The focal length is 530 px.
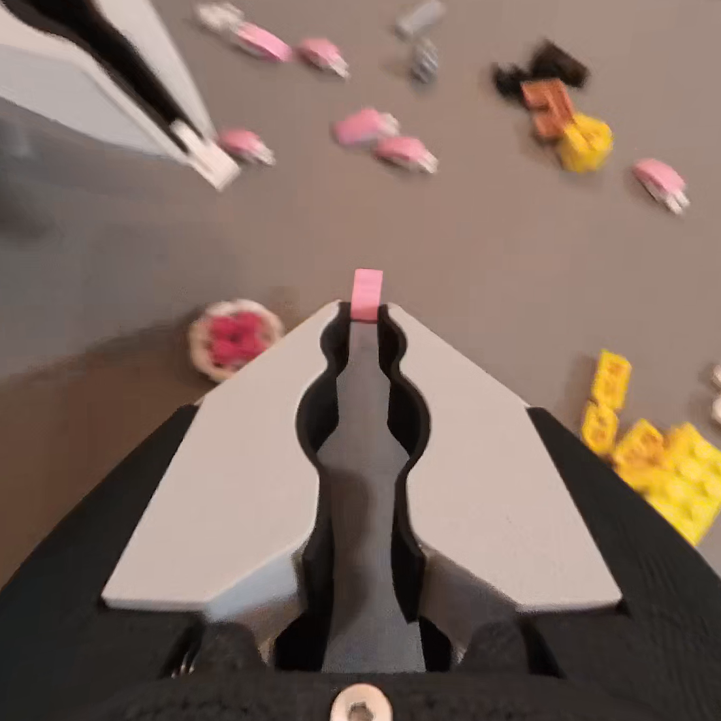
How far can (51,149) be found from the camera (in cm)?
20.0

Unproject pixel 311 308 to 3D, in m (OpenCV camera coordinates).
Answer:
(-0.016, -0.017, 0.176)

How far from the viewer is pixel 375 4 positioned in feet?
0.749

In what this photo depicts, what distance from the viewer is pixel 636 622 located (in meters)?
0.062

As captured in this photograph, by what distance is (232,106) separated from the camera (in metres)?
0.208

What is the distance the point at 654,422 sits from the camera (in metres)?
0.161

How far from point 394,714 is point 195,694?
2.0 centimetres

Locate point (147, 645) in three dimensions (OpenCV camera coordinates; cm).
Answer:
(-2.4, 3.2, 6.1)

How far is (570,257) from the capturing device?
183mm

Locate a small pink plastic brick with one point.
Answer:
(365,295)

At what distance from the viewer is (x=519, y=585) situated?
0.217 ft

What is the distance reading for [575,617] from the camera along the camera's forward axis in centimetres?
6.3
